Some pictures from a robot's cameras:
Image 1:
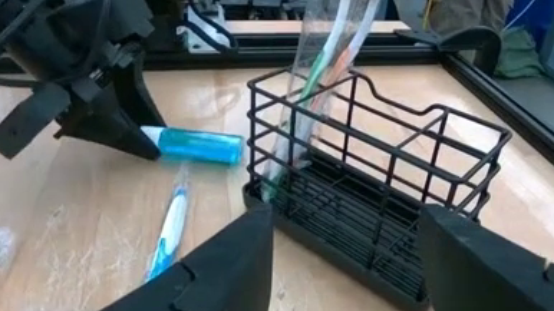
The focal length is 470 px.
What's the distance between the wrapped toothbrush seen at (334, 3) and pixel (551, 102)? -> 106.1 in
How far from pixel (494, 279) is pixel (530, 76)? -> 125.0 in
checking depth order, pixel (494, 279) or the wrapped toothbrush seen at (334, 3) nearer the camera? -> pixel (494, 279)
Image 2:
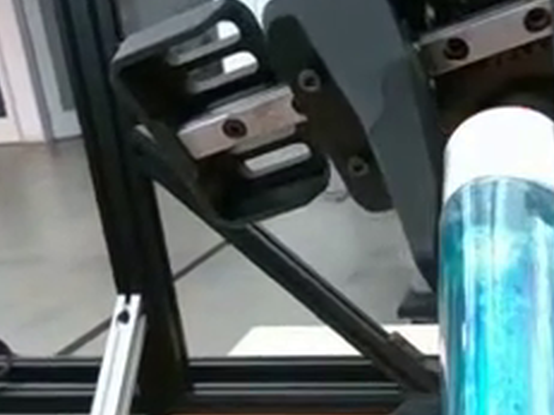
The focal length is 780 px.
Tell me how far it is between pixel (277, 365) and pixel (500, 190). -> 23.1 in
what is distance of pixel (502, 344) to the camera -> 3.7 in
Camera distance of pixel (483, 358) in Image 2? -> 3.6 in
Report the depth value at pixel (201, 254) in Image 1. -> 3.1 in
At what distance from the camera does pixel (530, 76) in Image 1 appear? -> 110.1 in
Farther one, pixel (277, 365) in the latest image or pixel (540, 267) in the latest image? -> pixel (277, 365) in the latest image
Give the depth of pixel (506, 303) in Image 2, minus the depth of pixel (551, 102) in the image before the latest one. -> -94.3 in
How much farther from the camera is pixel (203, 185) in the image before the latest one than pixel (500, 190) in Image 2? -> 10.4 in
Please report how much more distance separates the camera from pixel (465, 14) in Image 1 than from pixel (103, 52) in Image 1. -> 68.0 in
